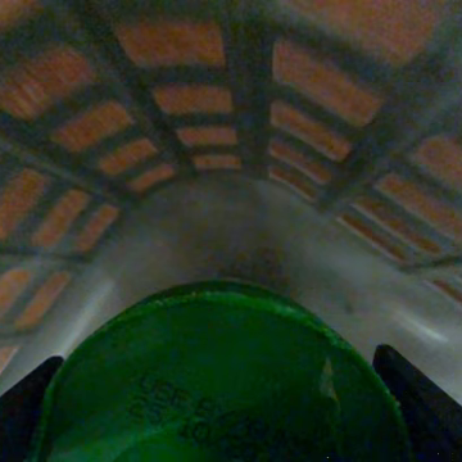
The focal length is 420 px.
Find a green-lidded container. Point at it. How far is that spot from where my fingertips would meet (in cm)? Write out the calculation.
Where the fingertips would meet: at (205, 379), depth ≈ 9.5 cm
Green-lidded container: at (214, 377), depth ≈ 7.5 cm
Forward = object depth − fingertip depth = 7.5 − 9.5 = -2.0 cm
Right of the fingertips ≈ 0.2 cm
Down from the fingertips ≈ -0.7 cm
Total distance = √(forward² + right² + down²) = √((-2.0)² + 0.2² + (-0.7)²) = 2.1 cm
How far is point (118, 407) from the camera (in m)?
0.073
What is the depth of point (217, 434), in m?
0.071
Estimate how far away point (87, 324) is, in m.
0.179
